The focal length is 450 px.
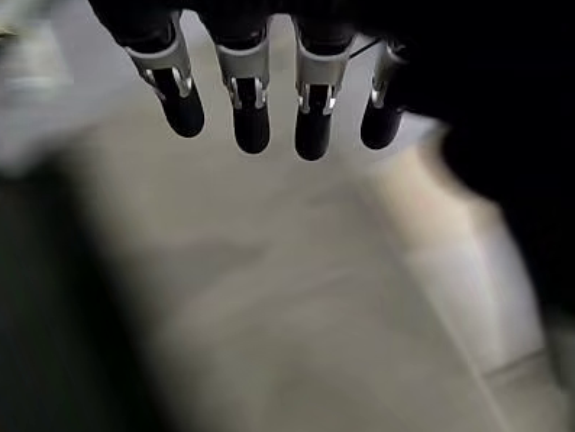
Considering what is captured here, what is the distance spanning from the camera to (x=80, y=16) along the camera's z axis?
0.870m

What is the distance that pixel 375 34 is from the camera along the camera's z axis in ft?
0.206

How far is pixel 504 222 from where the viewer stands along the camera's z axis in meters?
0.085

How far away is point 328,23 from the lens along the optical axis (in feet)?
0.234

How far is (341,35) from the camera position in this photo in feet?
0.302

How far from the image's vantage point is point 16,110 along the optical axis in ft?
2.911

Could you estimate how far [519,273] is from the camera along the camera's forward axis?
0.093 meters

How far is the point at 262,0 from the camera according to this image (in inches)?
2.57

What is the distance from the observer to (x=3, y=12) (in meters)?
0.850
